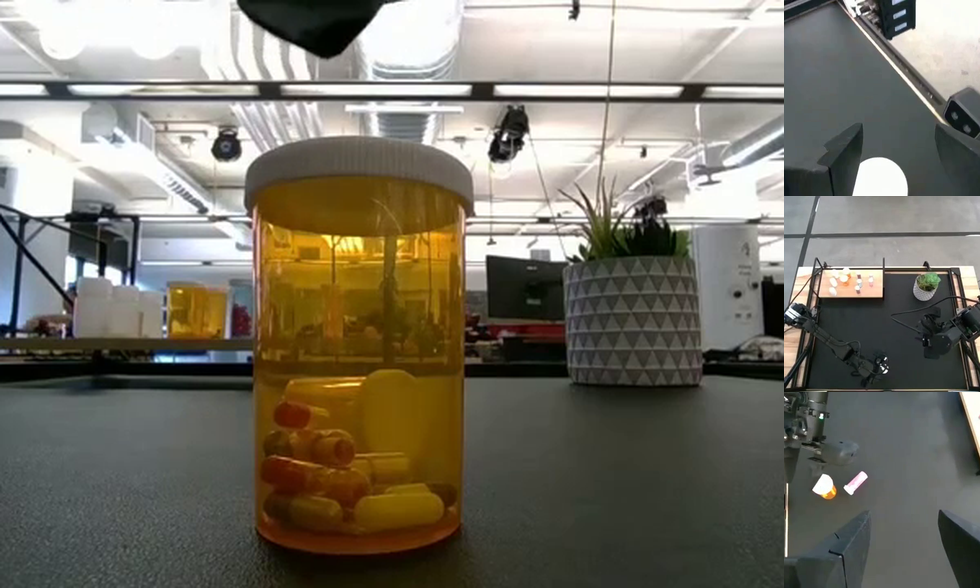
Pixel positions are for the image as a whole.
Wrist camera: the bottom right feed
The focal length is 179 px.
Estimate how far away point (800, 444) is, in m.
0.289
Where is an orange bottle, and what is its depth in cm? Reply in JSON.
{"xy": [826, 488], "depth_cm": 38.7}
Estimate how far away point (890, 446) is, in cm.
50.4
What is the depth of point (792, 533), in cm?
41.4
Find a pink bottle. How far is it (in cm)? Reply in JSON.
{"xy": [856, 481], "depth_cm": 44.5}
